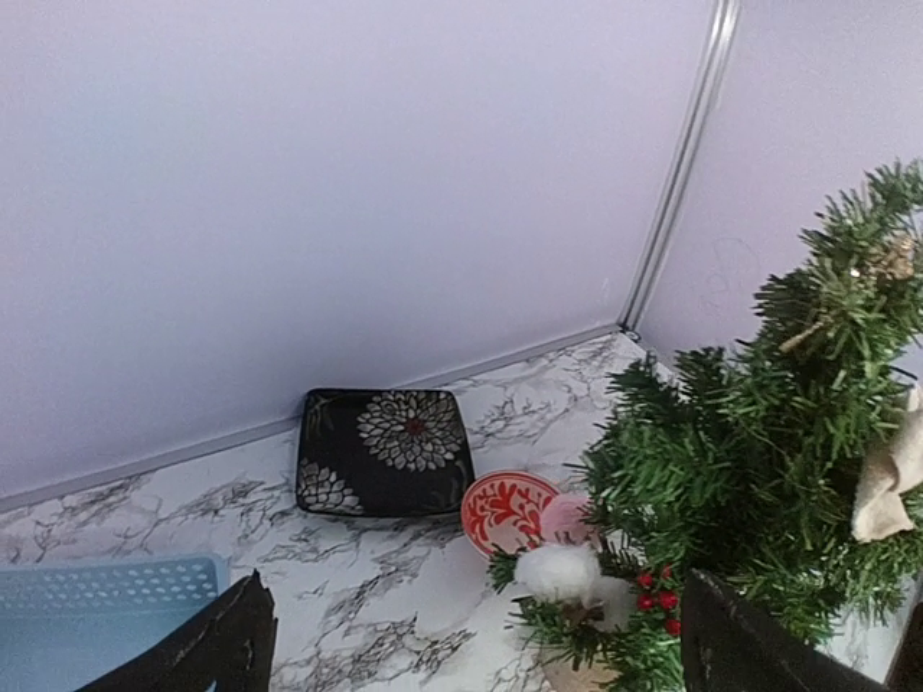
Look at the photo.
From the camera's viewpoint, on which side of the tree is the pink pompom not located: left or right? Answer: Right
A speaker who always confuses left and right asks for 'the left one' of the pink pompom and the tree in this picture. Which do they actually want, the tree or the pink pompom? Answer: The tree
Towing the tree and the pink pompom away from the lens together, is the tree the trailing one? Answer: Yes
